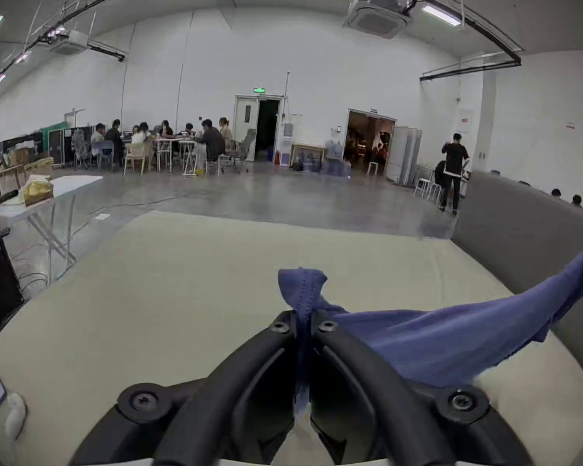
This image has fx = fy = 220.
I'm trying to tell which is farther from the camera, pixel (250, 65) or pixel (420, 299). Comparing pixel (250, 65) with pixel (420, 299), the object at greater depth is pixel (250, 65).
Does pixel (487, 157) lie farther from the camera than pixel (392, 214)? Yes or no? yes
Need the farther of pixel (234, 43) and pixel (207, 265) from the camera. As for pixel (234, 43) and pixel (207, 265), the farther away is pixel (234, 43).
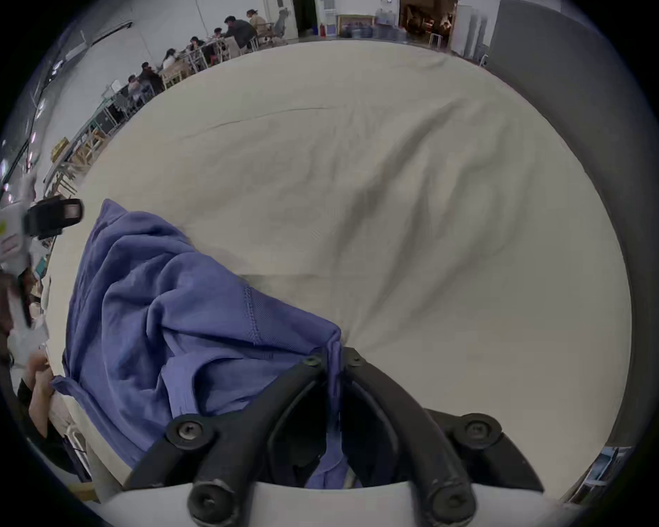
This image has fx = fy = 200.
I'm trying to tell which is farther from the camera, pixel (386, 121) or pixel (449, 310). Comparing pixel (386, 121) with pixel (449, 310), the object at greater depth is pixel (386, 121).
Does pixel (363, 286) lie farther from the camera than pixel (214, 243)? Yes or no? no
Need the farther of pixel (244, 205) and pixel (344, 322) from the camera. As for pixel (244, 205) and pixel (344, 322), the farther away is pixel (244, 205).
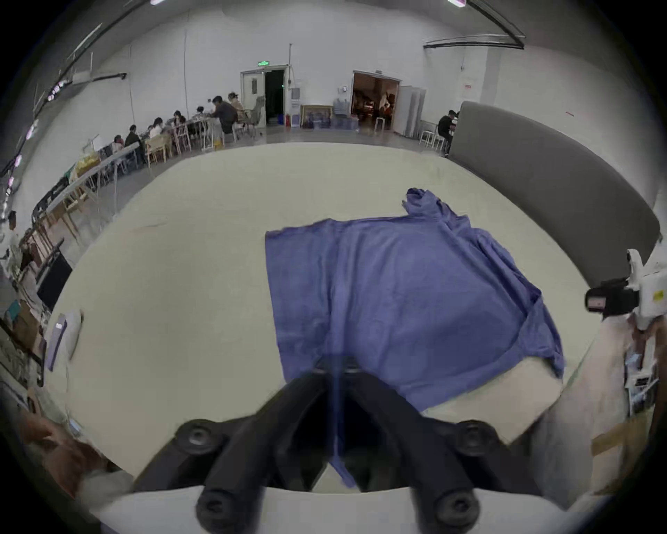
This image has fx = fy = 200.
I'm trying to tell which is farther from the camera, pixel (197, 168) or pixel (196, 318). Comparing pixel (197, 168) with pixel (196, 318), the object at greater depth is pixel (197, 168).
Does pixel (307, 215) lie farther from the camera than pixel (272, 309)? Yes or no? yes
Need the farther of pixel (433, 350) and pixel (210, 236) from the camera. As for pixel (433, 350) and pixel (210, 236), the farther away is pixel (210, 236).
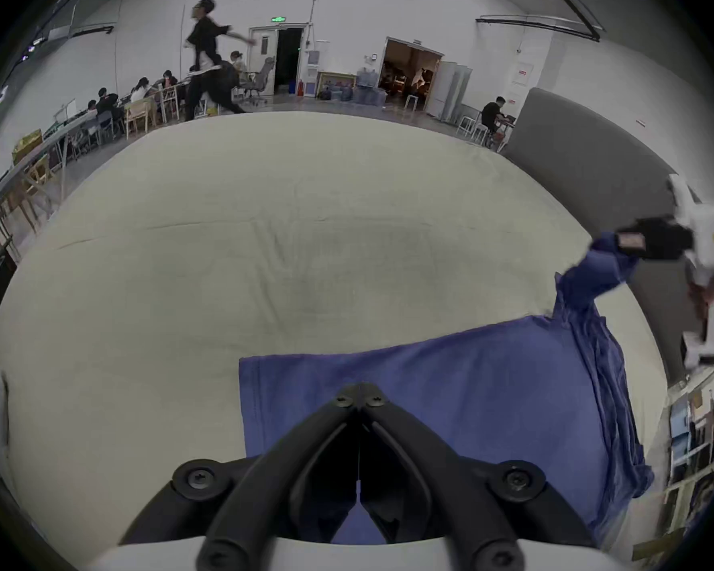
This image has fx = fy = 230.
I'm trying to tell which is farther from the camera, pixel (315, 381) or pixel (329, 200). Comparing pixel (315, 381) with pixel (329, 200), the object at greater depth is pixel (329, 200).
Does pixel (256, 176) lie farther from the camera than pixel (220, 347)? Yes or no? yes
Need the farther of pixel (450, 227) and pixel (492, 390) from the camera. As for pixel (450, 227) and pixel (492, 390), the farther away is pixel (450, 227).
